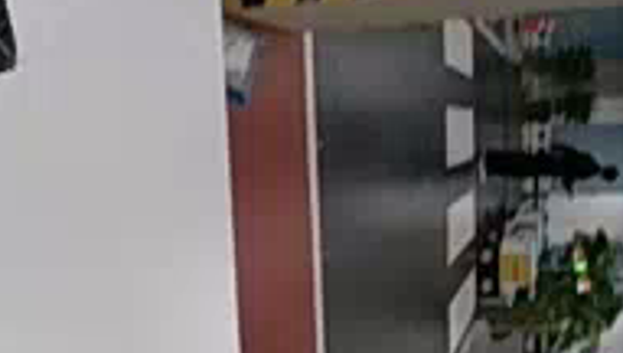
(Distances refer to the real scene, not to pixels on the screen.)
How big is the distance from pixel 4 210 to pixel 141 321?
0.146m

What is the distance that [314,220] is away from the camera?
3201 mm

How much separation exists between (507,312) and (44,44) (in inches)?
349.55

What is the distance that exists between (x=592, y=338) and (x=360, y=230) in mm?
6013

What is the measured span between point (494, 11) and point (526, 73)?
28.335ft

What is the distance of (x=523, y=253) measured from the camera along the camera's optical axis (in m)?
8.743

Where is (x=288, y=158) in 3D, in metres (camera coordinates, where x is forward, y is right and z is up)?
(2.931, -0.097, 0.069)

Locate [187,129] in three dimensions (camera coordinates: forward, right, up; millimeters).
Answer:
(539, -94, 35)

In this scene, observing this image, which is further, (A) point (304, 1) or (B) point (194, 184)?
(A) point (304, 1)

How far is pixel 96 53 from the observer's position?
1.446 ft

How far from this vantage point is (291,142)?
9.720 feet

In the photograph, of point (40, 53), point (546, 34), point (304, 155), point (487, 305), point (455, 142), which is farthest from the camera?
point (546, 34)

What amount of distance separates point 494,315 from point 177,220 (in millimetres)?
8719

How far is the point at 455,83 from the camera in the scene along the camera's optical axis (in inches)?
286.35

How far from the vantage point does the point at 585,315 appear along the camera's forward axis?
8.646 meters

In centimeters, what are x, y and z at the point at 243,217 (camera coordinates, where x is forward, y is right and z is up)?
(248.3, -24.3, -14.7)

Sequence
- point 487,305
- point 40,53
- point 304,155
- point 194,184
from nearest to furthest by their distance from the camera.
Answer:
1. point 40,53
2. point 194,184
3. point 304,155
4. point 487,305

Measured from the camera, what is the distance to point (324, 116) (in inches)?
132.94

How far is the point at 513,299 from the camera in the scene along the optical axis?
345.92 inches

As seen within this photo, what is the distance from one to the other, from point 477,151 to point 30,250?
8.852 metres

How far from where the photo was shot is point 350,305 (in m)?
3.720

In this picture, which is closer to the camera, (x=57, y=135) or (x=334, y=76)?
(x=57, y=135)

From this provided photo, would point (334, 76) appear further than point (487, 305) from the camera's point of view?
No
